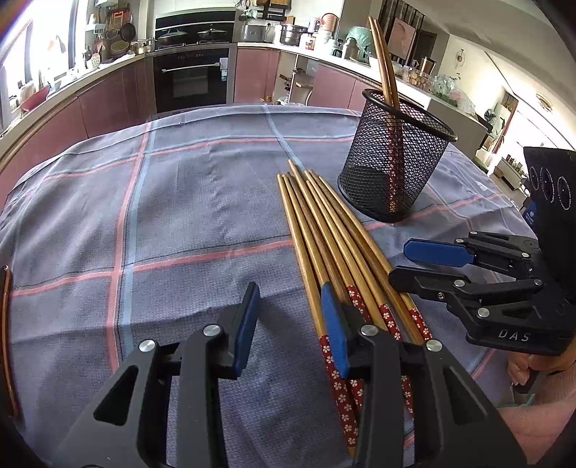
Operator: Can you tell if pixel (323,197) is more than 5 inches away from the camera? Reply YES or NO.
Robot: YES.
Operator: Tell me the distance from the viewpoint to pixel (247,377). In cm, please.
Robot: 9.6
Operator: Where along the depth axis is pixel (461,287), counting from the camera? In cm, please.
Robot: 9.6
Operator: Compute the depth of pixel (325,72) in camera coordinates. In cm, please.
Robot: 102.1
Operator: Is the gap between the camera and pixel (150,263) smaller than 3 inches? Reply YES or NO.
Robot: NO.
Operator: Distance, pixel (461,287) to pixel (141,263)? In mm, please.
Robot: 201
